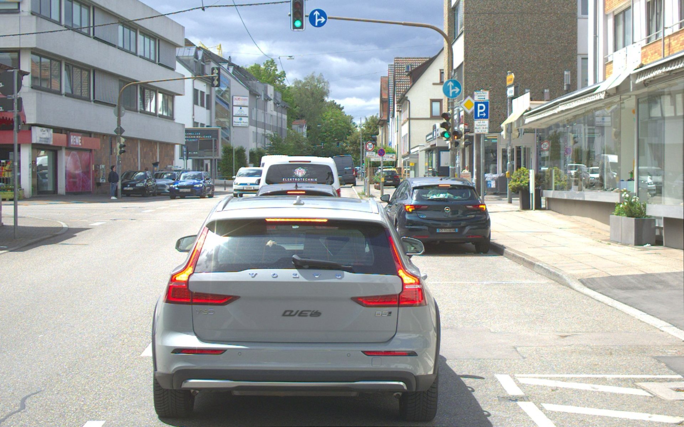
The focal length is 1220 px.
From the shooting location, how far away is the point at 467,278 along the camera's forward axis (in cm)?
1876

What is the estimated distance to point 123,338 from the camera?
1222 cm

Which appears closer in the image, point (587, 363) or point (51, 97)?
point (587, 363)

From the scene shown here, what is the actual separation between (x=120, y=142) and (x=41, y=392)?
65374 mm

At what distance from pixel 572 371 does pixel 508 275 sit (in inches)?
355

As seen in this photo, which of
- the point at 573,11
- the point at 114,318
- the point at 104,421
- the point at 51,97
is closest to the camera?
the point at 104,421

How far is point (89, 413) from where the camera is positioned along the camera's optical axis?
8363 millimetres

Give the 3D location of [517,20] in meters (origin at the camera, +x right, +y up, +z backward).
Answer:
(7.94, 8.36, -54.52)

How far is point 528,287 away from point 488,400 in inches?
336

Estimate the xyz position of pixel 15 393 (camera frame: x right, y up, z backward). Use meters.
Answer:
(-2.41, -1.36, -9.07)

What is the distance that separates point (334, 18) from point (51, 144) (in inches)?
1086

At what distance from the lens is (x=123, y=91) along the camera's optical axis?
7347 cm

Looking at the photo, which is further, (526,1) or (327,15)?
(526,1)

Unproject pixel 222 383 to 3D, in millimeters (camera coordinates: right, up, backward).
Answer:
(-690, -1013, -7157)

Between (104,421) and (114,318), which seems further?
(114,318)

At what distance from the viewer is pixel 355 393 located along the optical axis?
287 inches

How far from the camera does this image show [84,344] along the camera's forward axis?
38.4 feet

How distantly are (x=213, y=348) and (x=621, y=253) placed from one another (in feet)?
49.3

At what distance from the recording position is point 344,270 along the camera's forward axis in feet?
29.4

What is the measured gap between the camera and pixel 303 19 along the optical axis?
1477 inches

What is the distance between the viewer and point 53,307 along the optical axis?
49.3ft

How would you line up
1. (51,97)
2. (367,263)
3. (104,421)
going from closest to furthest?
(104,421), (367,263), (51,97)

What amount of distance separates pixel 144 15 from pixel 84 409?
231ft
